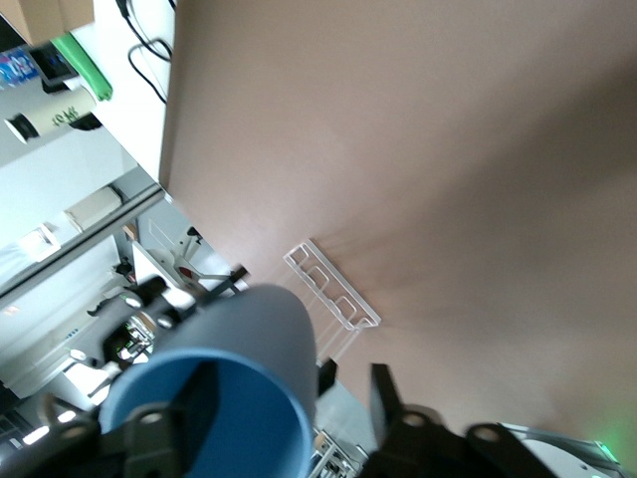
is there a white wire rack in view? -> yes, near the middle
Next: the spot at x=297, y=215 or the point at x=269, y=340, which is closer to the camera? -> The point at x=269, y=340, it seems.
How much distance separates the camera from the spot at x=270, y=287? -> Its depth is about 8.1 inches.
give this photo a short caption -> tilted wrist-cam view of a gripper holding a cup
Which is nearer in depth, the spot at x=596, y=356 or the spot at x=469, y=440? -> The spot at x=469, y=440, I think.
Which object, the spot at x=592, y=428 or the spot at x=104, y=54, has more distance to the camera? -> I'd go with the spot at x=104, y=54.
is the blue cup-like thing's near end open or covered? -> open
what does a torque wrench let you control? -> how tightly a bolt is turned
